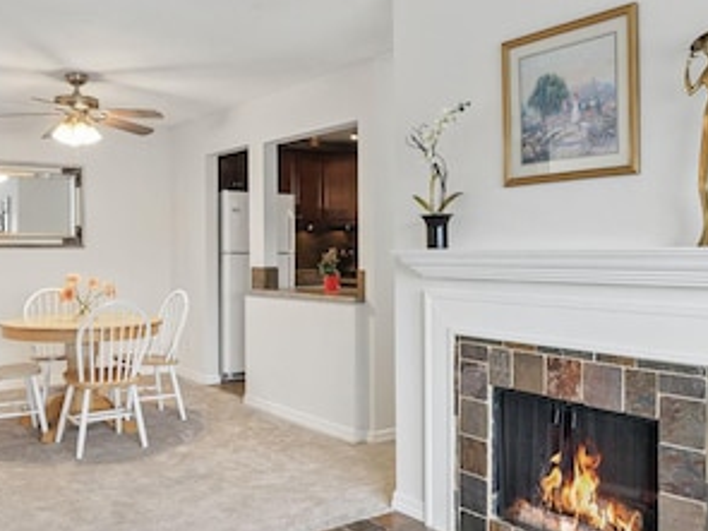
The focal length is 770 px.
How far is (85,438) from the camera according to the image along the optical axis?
4.65m

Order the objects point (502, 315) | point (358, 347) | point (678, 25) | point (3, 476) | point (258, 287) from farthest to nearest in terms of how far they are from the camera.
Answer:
point (258, 287), point (358, 347), point (3, 476), point (502, 315), point (678, 25)

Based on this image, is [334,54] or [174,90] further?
[174,90]

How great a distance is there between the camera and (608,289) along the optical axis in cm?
259

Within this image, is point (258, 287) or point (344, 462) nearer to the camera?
point (344, 462)

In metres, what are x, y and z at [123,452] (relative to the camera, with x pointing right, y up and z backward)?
(-1.34, -1.09, -4.48)

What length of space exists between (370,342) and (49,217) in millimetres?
3447

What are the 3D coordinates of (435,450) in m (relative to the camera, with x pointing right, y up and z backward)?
(0.34, -0.78, -3.31)

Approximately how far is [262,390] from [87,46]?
2712 mm

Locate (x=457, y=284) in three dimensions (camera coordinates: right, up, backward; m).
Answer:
(0.42, -0.08, -3.18)

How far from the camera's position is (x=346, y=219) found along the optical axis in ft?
25.9

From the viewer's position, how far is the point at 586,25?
267cm

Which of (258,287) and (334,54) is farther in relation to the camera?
(258,287)

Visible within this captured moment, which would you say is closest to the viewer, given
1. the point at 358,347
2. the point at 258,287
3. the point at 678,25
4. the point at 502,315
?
the point at 678,25

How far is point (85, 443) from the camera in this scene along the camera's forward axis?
4.64 meters

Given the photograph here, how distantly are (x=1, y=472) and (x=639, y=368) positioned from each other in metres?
3.31

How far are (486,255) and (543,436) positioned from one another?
2.34ft

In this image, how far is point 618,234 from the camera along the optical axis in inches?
103

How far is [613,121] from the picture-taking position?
2.60m

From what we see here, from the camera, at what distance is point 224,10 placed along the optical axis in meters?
3.82

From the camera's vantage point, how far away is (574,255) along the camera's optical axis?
2581 millimetres

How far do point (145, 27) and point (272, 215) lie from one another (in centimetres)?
233

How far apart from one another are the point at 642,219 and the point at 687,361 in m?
0.47
